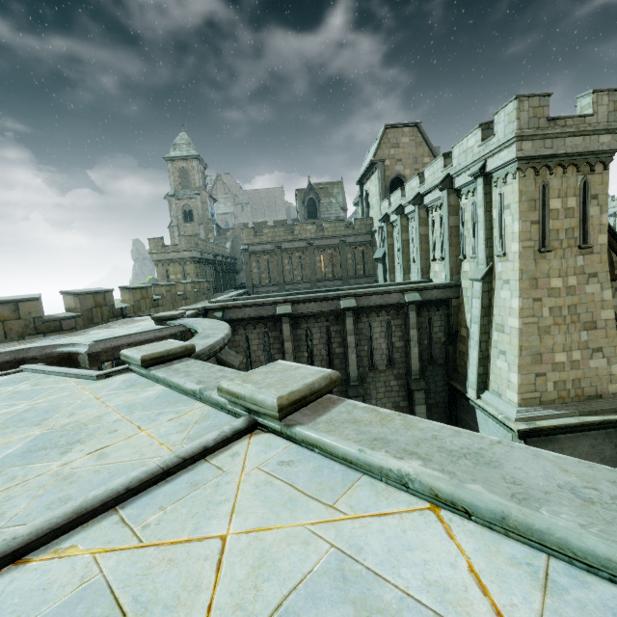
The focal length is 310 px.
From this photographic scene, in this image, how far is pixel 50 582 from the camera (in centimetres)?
160

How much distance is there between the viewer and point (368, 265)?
31.3 m

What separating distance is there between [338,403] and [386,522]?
129cm

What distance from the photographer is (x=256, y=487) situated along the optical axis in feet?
7.13

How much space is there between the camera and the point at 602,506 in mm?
1562

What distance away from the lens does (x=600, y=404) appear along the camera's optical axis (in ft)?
39.0

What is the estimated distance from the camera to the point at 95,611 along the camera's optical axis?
4.70 feet

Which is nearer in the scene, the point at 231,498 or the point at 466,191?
the point at 231,498

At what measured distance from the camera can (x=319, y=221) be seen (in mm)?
47688

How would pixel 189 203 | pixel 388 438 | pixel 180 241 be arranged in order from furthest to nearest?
pixel 189 203 → pixel 180 241 → pixel 388 438

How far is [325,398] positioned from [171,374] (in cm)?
255

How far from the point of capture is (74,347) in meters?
8.74

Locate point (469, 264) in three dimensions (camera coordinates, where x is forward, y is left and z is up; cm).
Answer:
(1505, -783, 214)

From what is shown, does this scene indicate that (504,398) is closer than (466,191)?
Yes

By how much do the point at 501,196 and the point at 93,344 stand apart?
1522cm

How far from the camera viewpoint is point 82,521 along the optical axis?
1972 mm

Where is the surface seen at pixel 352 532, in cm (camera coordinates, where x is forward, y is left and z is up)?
(173, -25, -126)

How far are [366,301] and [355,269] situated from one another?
640 inches

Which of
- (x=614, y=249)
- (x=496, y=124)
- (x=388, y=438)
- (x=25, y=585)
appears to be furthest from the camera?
(x=614, y=249)

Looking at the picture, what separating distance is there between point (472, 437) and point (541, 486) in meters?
0.54

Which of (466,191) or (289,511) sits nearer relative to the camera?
(289,511)

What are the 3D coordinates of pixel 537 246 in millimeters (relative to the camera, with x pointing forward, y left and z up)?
(11680, -8669, 2354)

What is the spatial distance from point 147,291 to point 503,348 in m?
17.9
